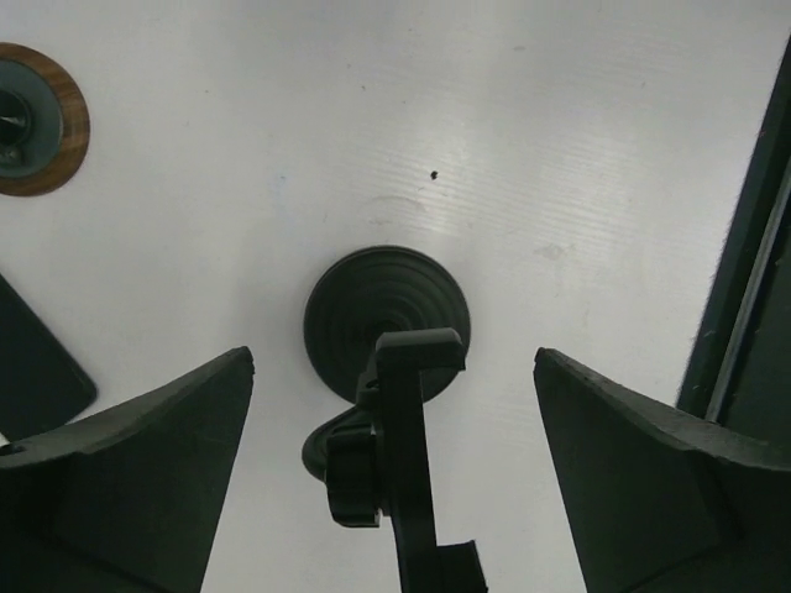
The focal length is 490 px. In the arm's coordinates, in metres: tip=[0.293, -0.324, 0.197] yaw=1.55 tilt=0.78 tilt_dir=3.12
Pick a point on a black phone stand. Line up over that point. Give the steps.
Black phone stand: at (388, 320)
Going straight down, the gripper lands at: (392, 359)
Offset right in the image ≈ -0.005 m
Offset up in the image ≈ -0.012 m (measured in the arm's xy plane; from this camera angle, the point appears above the landing spot)
Image right, in the arm's axes = (cos(yaw), sin(yaw)) = (cos(1.55), sin(1.55)) = (0.021, 1.000)
Image up, in the arm's axes = (-sin(yaw), cos(yaw)) = (-1.000, 0.021)
Move = offset right × image right + offset up × image up = -0.005 × (0.021, 1.000) + (-0.012) × (-1.000, 0.021) = (0.012, -0.005) m
Target = tip + move = (0.293, -0.324) + (0.012, -0.005) = (0.305, -0.329) m
Length of the move = √(0.012² + (-0.005)²) = 0.013 m
Lined up before moving (within 0.02 m)? 0.013 < 0.02, so yes
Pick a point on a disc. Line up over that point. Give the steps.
Disc: at (30, 117)
Going straight down, the gripper lands at: (392, 359)
Offset right in the image ≈ -0.227 m
Offset up in the image ≈ 0.117 m
Image right, in the arm's axes = (cos(yaw), sin(yaw)) = (cos(1.55), sin(1.55)) = (0.021, 1.000)
Image up, in the arm's axes = (-sin(yaw), cos(yaw)) = (-1.000, 0.021)
Move = offset right × image right + offset up × image up = -0.227 × (0.021, 1.000) + 0.117 × (-1.000, 0.021) = (-0.122, -0.225) m
Target = tip + move = (0.293, -0.324) + (-0.122, -0.225) = (0.171, -0.549) m
Length of the move = √((-0.122)² + (-0.225)²) = 0.256 m
Lined up before moving (within 0.02 m)? 0.256 ≥ 0.02, so no
